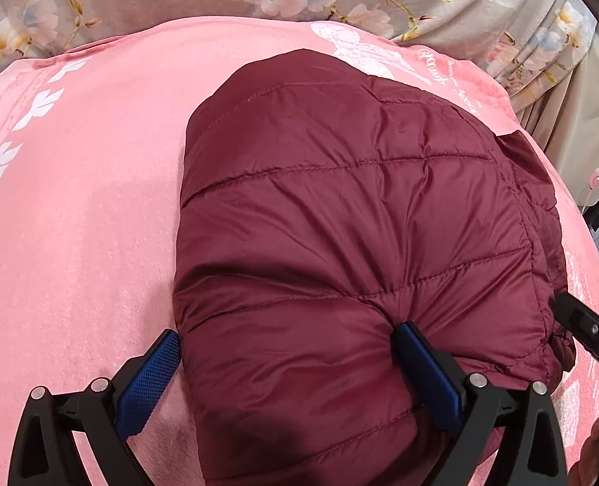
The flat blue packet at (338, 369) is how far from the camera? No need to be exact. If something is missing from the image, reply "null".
null
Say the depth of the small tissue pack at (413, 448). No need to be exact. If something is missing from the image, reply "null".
null
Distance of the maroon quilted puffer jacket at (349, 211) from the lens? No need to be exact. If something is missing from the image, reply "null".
About 108 mm
